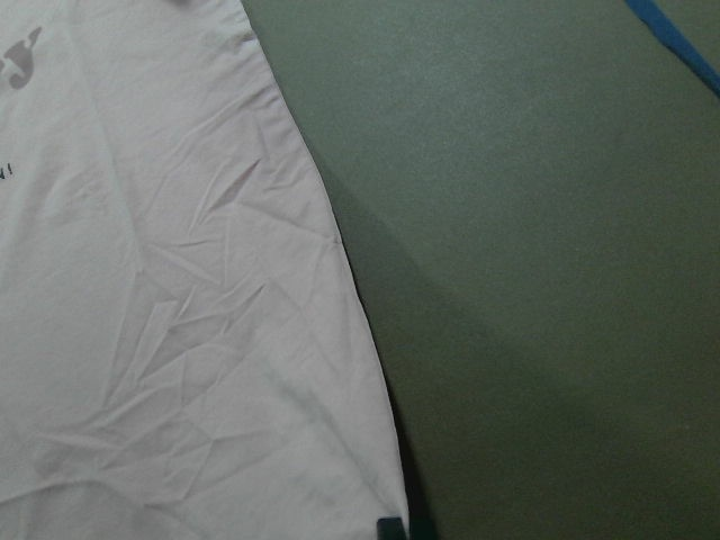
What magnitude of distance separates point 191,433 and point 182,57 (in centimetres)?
22.9

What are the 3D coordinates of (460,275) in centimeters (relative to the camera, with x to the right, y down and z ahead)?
(4.6, 0.3, 24.0)

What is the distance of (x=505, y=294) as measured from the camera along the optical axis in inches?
9.12

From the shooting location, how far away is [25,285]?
0.317m

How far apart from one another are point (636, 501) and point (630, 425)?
0.090 feet

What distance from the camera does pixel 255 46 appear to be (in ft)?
1.033

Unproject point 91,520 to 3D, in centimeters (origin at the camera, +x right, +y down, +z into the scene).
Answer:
(-13.6, 12.7, 26.2)

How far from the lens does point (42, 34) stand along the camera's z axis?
1.244 feet

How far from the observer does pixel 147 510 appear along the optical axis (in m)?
0.254

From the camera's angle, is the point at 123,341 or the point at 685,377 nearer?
the point at 685,377

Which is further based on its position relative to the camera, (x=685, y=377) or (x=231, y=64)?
(x=231, y=64)

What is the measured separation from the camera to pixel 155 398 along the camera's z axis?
10.60 inches

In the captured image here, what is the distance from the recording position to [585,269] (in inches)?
8.84

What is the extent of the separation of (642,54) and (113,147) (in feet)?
0.986

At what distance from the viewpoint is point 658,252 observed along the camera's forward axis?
21.8cm

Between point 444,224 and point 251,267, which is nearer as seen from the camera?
point 444,224

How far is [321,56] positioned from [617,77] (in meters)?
0.157

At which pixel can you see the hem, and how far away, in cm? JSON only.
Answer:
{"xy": [390, 504], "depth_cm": 22.0}
